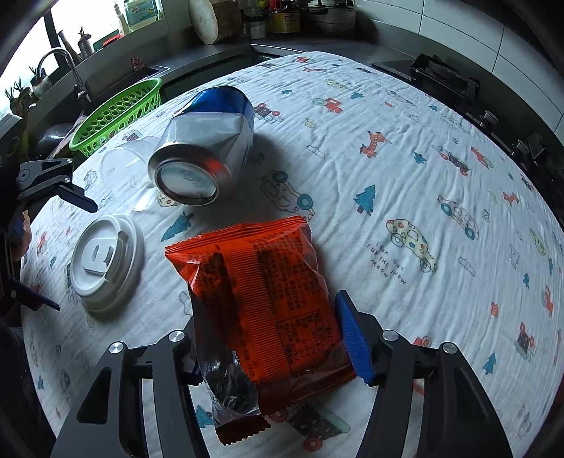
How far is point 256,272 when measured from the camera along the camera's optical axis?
0.094m

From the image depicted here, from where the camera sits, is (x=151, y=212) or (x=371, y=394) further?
(x=151, y=212)

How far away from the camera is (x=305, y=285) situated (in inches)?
3.94

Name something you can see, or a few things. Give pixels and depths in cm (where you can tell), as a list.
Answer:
- orange snack wrapper (261, 281): 9.4 cm
- lid (106, 260): 12.5 cm
- green mesh basket (120, 112)

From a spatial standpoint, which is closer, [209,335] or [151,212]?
[209,335]

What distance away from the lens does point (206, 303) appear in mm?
83

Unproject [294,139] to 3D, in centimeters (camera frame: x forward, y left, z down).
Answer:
(19.6, -1.3, -9.8)

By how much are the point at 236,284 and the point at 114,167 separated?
0.849ft

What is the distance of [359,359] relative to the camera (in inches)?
2.92

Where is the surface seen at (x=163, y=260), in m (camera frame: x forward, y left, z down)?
(0.144, 0.088, 0.016)

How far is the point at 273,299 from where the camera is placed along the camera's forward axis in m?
0.093

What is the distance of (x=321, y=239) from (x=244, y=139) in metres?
0.091

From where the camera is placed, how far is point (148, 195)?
0.177 meters

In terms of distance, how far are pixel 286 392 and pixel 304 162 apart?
0.170m

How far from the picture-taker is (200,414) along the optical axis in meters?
0.094

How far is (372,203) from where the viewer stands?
0.512 ft

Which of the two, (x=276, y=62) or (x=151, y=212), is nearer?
(x=151, y=212)

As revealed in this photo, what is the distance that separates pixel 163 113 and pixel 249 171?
0.727 ft
